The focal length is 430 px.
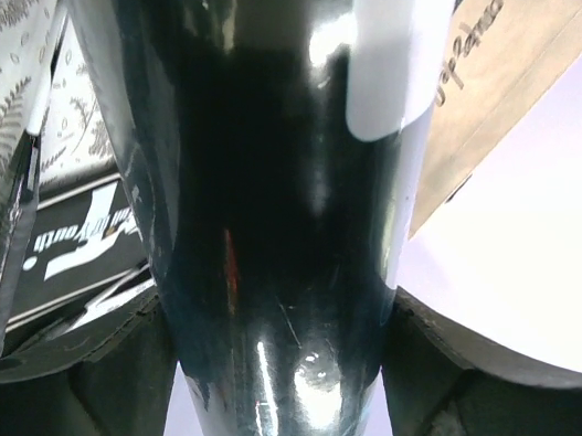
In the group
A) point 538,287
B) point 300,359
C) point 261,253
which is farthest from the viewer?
point 538,287

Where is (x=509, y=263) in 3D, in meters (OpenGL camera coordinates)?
(0.383, -0.080, -0.756)

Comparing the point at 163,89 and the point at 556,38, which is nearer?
the point at 163,89

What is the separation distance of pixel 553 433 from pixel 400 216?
46 mm

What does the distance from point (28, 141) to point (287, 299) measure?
0.232 m

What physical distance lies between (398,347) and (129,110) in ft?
0.282

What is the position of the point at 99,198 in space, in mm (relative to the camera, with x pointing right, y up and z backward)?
(-165, 17, -368)

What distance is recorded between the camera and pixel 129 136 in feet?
0.234

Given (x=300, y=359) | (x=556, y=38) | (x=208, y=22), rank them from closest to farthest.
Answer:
(x=208, y=22) < (x=300, y=359) < (x=556, y=38)

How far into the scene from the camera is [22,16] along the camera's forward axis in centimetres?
22.2

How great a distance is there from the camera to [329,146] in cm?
6.8

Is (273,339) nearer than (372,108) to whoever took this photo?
No

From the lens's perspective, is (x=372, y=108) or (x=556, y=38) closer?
(x=372, y=108)

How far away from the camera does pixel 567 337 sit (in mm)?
779

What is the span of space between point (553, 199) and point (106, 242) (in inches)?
23.69

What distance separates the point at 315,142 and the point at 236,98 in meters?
0.014

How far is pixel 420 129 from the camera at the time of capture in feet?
0.251

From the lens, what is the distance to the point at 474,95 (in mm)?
391

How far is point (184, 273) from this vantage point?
8.7cm

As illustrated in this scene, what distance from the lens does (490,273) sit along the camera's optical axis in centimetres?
80.2

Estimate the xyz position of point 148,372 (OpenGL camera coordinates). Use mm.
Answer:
(-35, -38, -103)

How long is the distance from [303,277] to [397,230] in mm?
23

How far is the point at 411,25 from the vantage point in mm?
62
